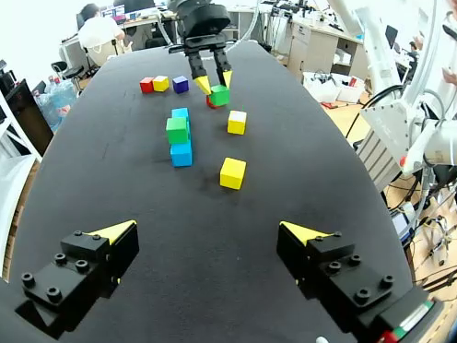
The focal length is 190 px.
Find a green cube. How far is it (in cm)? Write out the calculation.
Location: (176, 128)
Endpoints: (176, 117), (178, 143)
Apparent size = sqrt((178 - 176)^2 + (143 - 117)^2) = 26 px
True size: about 4.1 cm
Distance from the camera = focal length * true size / apparent size = 190 * 4.1 / 26 = 30.0 cm
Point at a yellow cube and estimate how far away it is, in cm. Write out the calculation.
Location: (233, 168)
Endpoints: (228, 187), (235, 160)
Apparent size = sqrt((235 - 228)^2 + (187 - 160)^2) = 28 px
True size: about 4.1 cm
Distance from the camera = focal length * true size / apparent size = 190 * 4.1 / 28 = 27.8 cm
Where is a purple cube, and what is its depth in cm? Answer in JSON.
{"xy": [181, 82], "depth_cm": 44.7}
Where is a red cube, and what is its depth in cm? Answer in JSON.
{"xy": [147, 82], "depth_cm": 45.9}
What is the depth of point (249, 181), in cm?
28.9
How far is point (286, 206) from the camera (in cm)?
25.6
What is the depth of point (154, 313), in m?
0.16
